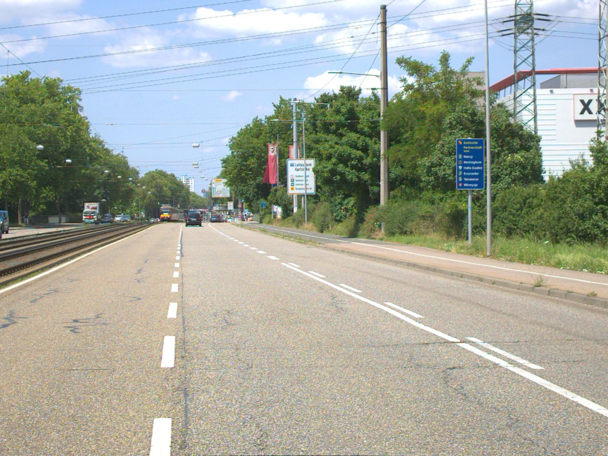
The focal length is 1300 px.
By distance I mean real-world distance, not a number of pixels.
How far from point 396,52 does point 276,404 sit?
55528mm

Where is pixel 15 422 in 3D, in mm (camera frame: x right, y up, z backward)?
(-2091, -1397, -9406)

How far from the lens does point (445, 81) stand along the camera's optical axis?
6303 centimetres

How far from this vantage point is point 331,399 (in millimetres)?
10542

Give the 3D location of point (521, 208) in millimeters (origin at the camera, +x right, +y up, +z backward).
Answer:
(7745, 681, -46525)

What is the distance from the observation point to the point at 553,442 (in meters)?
8.67

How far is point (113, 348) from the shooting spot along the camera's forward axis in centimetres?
1430

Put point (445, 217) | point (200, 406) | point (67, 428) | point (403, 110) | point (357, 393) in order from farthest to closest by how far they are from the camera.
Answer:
point (403, 110)
point (445, 217)
point (357, 393)
point (200, 406)
point (67, 428)

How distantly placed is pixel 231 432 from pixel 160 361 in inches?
165

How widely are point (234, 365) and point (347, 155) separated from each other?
5615 cm

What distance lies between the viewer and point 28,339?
15.3 meters

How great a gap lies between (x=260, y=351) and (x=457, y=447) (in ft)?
19.0

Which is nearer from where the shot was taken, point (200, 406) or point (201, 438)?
point (201, 438)

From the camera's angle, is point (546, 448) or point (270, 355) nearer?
point (546, 448)

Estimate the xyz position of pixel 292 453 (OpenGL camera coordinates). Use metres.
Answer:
(-0.08, -1.42, -8.26)

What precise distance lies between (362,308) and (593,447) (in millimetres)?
11669

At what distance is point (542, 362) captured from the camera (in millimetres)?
13031

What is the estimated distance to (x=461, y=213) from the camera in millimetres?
54048

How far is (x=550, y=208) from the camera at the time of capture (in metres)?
44.9

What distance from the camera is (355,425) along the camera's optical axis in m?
9.27

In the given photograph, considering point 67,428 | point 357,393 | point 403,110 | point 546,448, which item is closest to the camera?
point 546,448

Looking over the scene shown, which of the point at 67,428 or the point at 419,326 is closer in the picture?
the point at 67,428

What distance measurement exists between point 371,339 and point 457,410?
5.21m
